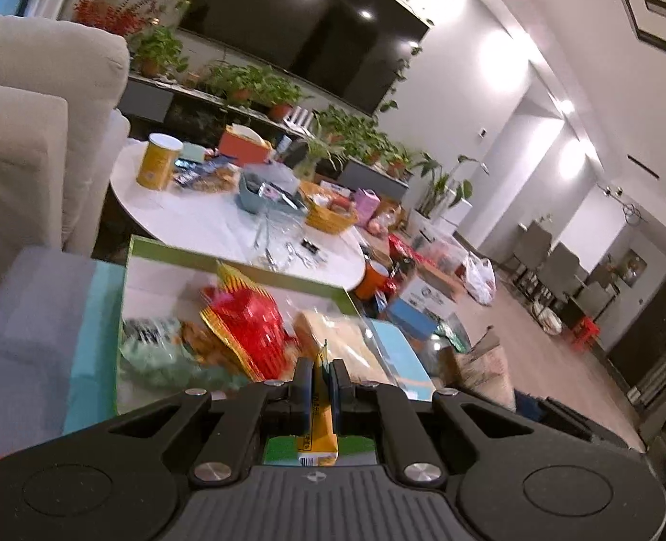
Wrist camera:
which is nearer, point x=605, y=321 or point x=351, y=235
Answer:
point x=351, y=235
I'd like to know which is nearer the camera: point x=550, y=367 or point x=238, y=31.
Answer:
point x=238, y=31
Which one's nearer, point x=357, y=243 or point x=290, y=60?
Answer:
point x=357, y=243
depth from camera for point x=267, y=124
Answer in feet. Round it.
Answer:
7 ft
Point x=267, y=124 to point x=351, y=235, how far? Answer in feet. Round it.
Answer:
5 ft
